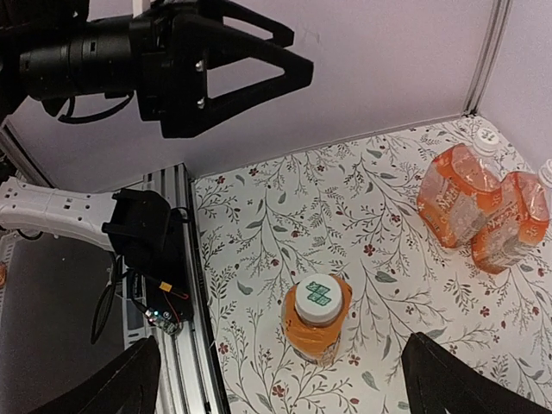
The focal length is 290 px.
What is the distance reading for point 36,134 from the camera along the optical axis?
0.402 meters

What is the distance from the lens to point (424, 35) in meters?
0.468

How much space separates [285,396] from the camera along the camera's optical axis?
313mm

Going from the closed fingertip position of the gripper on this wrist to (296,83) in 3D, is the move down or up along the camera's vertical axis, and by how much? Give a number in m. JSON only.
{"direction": "up", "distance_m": 0.121}

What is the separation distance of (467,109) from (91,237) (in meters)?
0.855

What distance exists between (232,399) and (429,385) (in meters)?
0.324

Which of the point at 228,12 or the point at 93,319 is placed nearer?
the point at 228,12

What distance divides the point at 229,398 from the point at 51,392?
1.017ft

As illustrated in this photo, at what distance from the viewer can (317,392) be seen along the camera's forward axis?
0.313 metres

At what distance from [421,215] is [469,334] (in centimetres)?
20.2

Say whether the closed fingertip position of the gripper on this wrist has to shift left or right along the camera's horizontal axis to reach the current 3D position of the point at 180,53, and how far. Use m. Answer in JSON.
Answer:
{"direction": "left", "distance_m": 0.047}

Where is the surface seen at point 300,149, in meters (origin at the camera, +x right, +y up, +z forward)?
(0.051, 0.122, 0.631)

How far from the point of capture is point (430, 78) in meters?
0.560

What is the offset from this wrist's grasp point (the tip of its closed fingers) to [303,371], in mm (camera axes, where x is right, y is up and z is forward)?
(31, -157, 237)

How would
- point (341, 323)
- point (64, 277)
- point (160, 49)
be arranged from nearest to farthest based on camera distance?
point (160, 49)
point (341, 323)
point (64, 277)

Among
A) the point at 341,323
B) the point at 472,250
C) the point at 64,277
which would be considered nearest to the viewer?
the point at 341,323

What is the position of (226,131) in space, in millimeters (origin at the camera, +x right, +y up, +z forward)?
(-97, 142, 547)

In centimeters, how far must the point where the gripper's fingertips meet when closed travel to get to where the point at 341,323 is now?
11.2

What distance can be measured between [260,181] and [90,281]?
0.355 metres

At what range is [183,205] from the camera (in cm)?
50.7

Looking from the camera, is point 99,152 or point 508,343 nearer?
point 508,343

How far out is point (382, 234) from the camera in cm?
43.6

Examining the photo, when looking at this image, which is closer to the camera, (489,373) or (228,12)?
(228,12)

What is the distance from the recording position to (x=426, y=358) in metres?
0.076

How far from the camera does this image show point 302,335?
7.67 inches

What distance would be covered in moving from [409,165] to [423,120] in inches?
9.31

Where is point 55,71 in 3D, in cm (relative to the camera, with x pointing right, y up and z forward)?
(-14.9, 9.1, 14.4)
